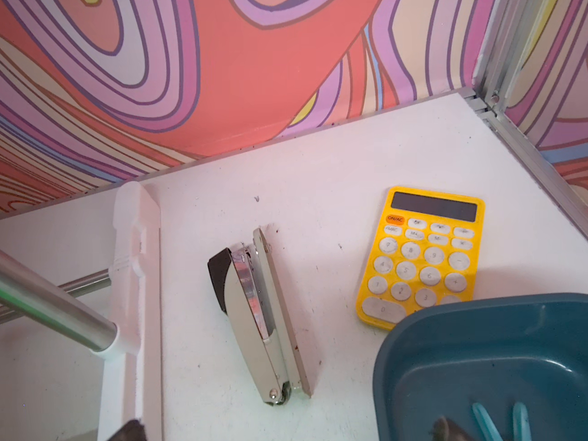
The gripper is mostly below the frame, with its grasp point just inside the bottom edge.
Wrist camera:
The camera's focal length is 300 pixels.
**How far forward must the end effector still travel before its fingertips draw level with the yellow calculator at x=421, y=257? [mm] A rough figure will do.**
~183 millimetres

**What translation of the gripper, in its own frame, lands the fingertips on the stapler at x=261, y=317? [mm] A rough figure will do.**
23 millimetres to the left, 64 millimetres down, 148 millimetres forward

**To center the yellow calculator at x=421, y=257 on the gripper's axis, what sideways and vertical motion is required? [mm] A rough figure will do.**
118 millimetres to the right, 28 millimetres down

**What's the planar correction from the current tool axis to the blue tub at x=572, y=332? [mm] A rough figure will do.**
184 millimetres to the right, 37 millimetres down

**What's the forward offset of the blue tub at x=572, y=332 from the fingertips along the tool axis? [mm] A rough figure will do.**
~96 millimetres

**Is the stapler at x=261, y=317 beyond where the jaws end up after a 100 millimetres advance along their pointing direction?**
Yes

